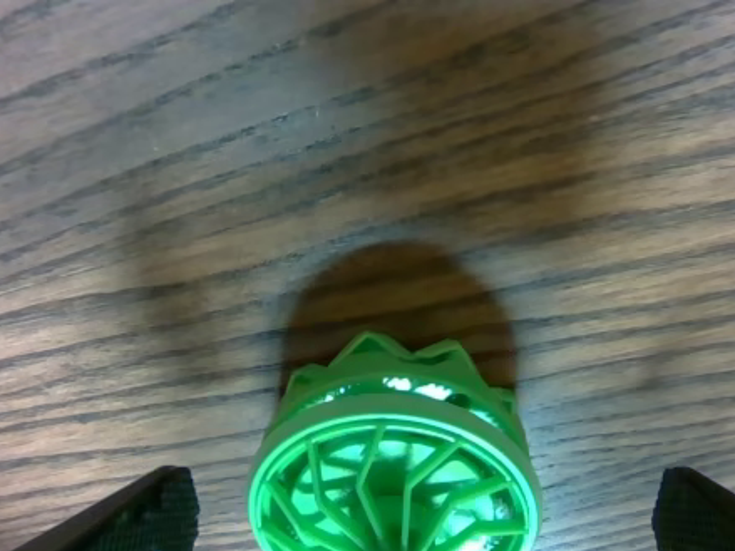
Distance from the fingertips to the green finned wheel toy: 0.8 centimetres.
